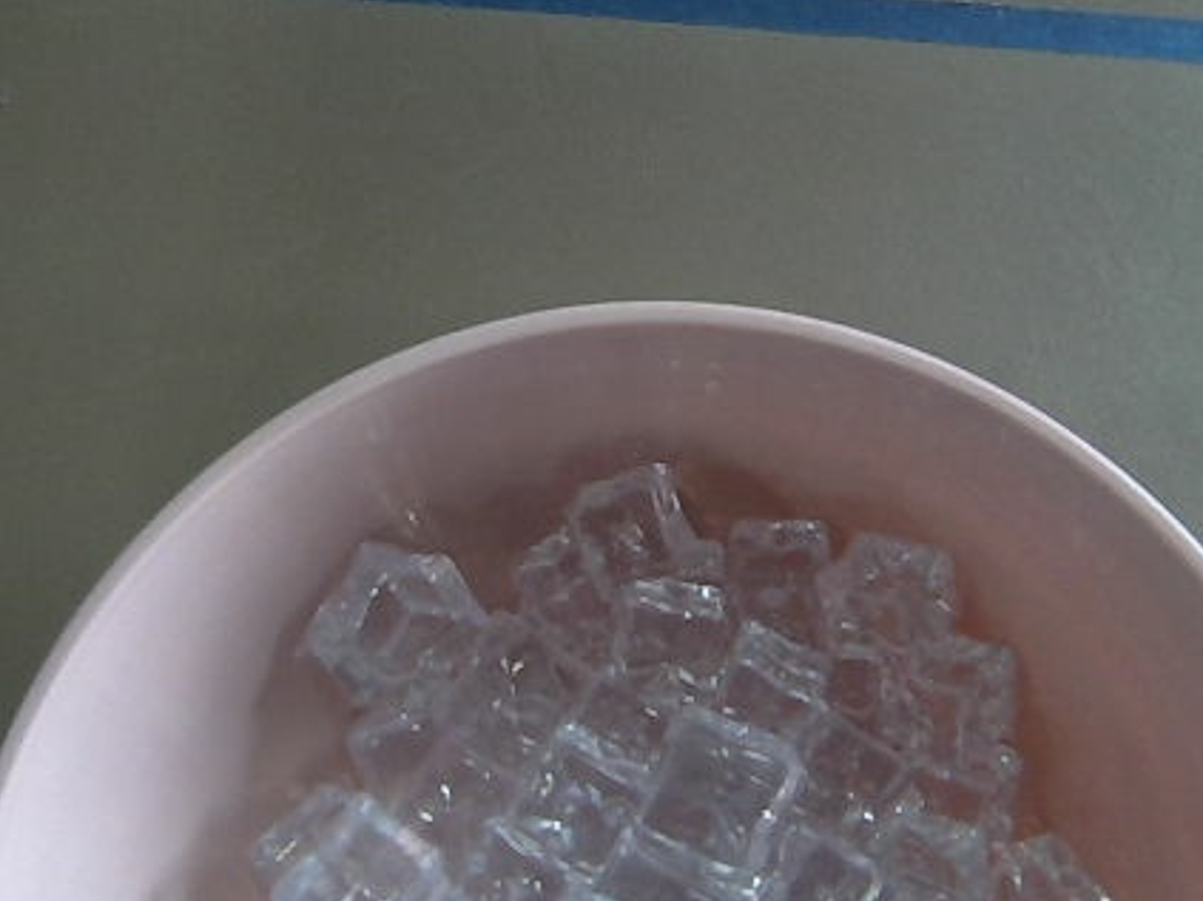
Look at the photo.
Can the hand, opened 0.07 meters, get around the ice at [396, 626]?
Yes
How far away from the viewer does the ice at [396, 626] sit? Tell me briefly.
Looking through the camera, the ice at [396, 626] is about 250 millimeters away.
